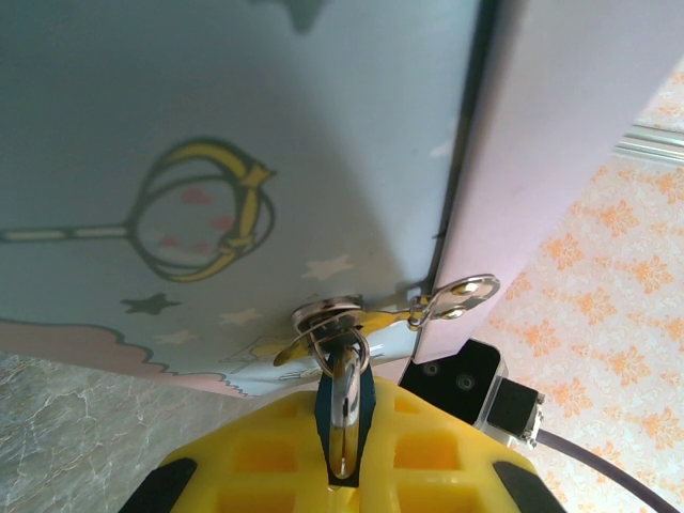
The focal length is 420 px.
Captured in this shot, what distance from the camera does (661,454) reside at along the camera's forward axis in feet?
1.93

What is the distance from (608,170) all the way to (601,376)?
1.057 ft

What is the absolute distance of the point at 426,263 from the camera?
0.08 m

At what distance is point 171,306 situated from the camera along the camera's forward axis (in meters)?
0.07

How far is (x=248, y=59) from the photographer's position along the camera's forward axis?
37 millimetres

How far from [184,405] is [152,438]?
1.02 inches

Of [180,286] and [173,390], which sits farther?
[173,390]

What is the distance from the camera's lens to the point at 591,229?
657 mm

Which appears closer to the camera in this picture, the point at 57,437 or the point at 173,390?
the point at 57,437

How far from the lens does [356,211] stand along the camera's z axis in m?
0.06

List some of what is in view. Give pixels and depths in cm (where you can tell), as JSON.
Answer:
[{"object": "teal-blue padlock", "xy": [366, 404]}, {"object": "blue-and-pink tin box", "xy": [268, 128], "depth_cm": 4.3}]

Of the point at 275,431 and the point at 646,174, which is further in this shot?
the point at 646,174

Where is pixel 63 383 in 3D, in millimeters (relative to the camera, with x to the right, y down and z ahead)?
(-103, 47, 157)

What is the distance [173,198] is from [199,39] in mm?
19

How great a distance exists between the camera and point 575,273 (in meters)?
0.65

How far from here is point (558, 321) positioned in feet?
2.12

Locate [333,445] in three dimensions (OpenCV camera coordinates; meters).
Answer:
(0.000, 0.030, 0.066)

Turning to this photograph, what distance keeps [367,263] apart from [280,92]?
0.117ft
